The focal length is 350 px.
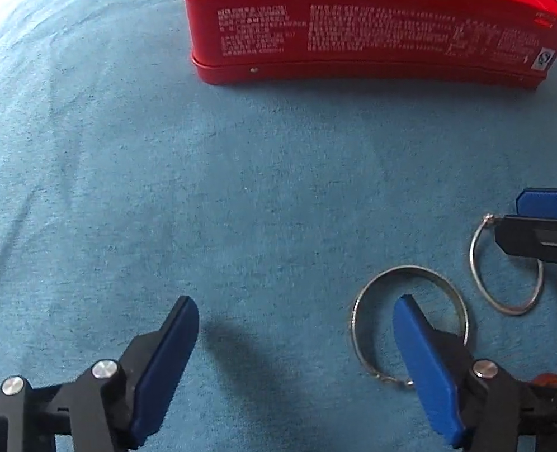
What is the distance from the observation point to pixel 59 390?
0.222ft

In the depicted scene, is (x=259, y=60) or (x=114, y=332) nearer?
(x=114, y=332)

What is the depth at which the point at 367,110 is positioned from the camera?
6.66 inches

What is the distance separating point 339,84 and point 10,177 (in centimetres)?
19.7

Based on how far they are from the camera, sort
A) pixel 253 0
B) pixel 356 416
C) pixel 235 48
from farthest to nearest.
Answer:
pixel 235 48 → pixel 253 0 → pixel 356 416

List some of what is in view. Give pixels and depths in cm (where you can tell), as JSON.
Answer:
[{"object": "red tin", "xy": [352, 45], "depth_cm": 16.0}, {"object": "plain silver bangle", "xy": [355, 314]}, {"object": "blue bed cover", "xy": [127, 185], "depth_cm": 14.9}]

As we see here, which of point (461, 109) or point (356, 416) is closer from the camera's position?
point (356, 416)

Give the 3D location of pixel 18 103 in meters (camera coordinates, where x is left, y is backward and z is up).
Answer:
(0.185, -0.179, 0.084)

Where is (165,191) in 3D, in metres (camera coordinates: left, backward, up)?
(0.050, -0.147, 0.015)

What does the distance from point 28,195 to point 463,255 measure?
0.714 feet

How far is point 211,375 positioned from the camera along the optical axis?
117mm

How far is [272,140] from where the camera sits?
160 mm

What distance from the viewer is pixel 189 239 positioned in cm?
13.9

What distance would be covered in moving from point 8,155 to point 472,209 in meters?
0.262

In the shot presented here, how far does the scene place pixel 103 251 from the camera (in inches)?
5.34

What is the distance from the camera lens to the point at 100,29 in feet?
0.692

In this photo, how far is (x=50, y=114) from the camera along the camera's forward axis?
171mm

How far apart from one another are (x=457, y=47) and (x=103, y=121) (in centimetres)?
20.5
